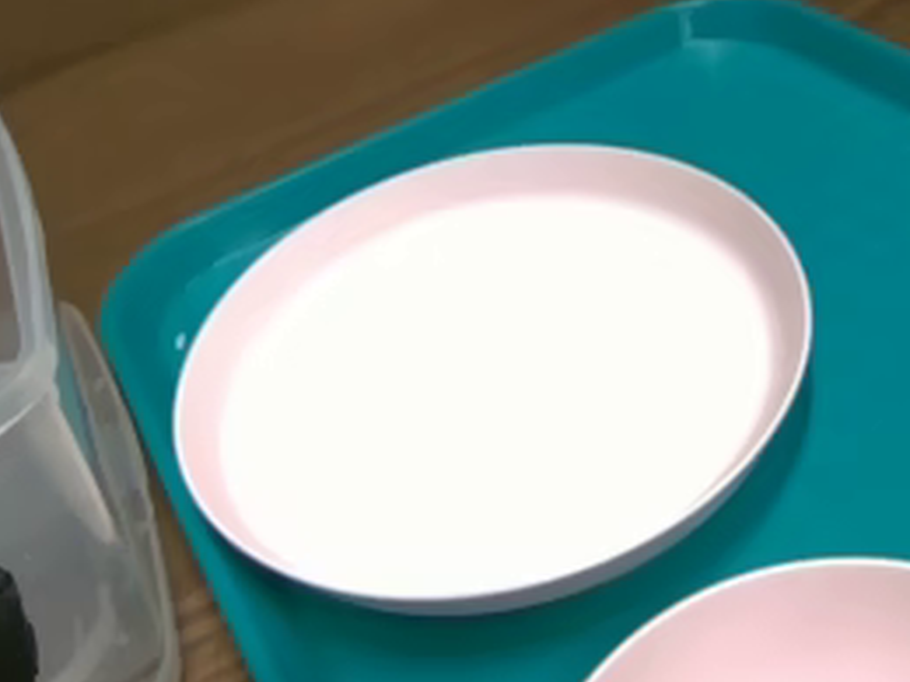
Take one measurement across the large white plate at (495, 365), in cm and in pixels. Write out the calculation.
Actual size ~ 18.3 cm
Opposite edges: (179, 458), (807, 301)
Size in the image = sqrt((807 - 179)**2 + (458 - 301)**2) = 647 px
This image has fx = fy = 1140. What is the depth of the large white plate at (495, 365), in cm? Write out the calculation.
Distance from the camera = focal length * actual size / size in the image = 1140 * 18.3 / 647 = 32.2 cm
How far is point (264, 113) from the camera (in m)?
0.511
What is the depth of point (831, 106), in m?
0.440
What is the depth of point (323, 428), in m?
0.335
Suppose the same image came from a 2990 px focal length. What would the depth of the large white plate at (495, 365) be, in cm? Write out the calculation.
Distance from the camera = focal length * actual size / size in the image = 2990 * 18.3 / 647 = 84.6 cm
